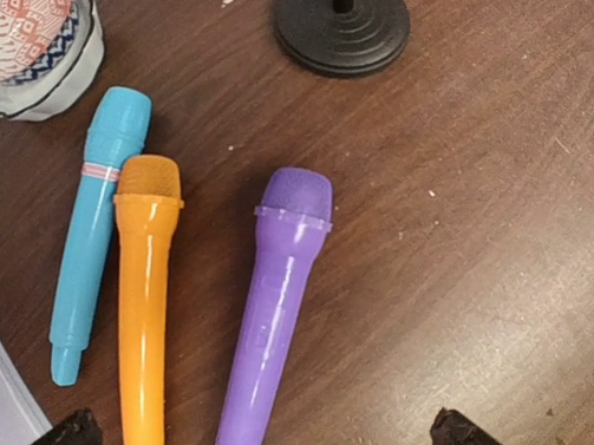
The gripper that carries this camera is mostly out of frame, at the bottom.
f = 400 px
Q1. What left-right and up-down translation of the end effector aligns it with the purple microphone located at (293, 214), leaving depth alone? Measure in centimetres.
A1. 1.5 cm right, 0.0 cm up

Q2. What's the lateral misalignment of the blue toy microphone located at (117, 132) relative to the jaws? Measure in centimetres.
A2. 10.8 cm left

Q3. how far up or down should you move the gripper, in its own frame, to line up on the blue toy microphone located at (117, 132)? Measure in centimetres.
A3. 4.2 cm up

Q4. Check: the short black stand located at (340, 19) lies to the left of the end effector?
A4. no

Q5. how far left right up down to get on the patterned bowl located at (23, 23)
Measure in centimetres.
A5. 23.9 cm left, 14.9 cm up

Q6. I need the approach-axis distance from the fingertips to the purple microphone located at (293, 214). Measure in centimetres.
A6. 15.6 cm

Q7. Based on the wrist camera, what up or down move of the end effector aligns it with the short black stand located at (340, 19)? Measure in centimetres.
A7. 12.5 cm up

